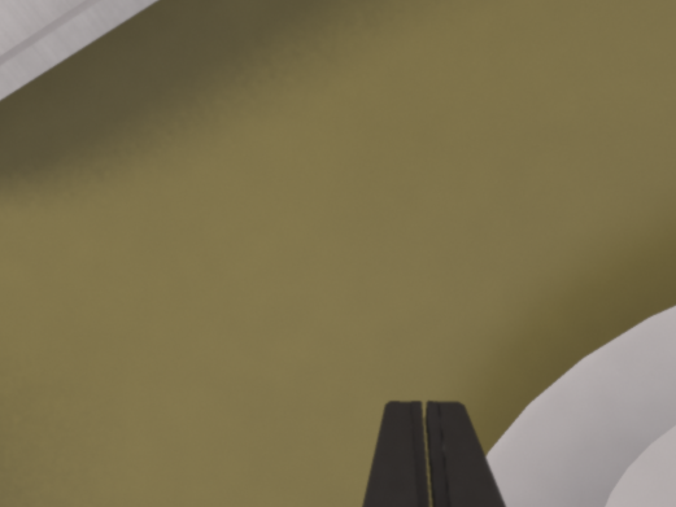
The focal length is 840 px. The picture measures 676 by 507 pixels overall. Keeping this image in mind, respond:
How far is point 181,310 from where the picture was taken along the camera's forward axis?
20.3 centimetres

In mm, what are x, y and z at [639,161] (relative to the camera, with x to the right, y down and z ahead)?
(64, -20, 177)

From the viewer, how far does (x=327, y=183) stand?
0.603 feet

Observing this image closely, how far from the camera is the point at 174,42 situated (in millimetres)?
169

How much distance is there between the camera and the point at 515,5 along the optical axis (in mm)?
162

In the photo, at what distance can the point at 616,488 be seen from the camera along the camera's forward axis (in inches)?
8.69

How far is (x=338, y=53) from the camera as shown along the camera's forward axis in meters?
0.17

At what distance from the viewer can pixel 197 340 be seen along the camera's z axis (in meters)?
0.21

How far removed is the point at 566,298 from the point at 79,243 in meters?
0.11

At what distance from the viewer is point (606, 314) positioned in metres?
0.20

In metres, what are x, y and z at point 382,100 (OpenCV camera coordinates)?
(0.009, -0.032, 0.173)

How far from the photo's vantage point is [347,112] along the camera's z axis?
175 millimetres

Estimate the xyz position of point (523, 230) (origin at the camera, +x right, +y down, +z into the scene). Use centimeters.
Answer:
(4.2, -0.5, 18.7)
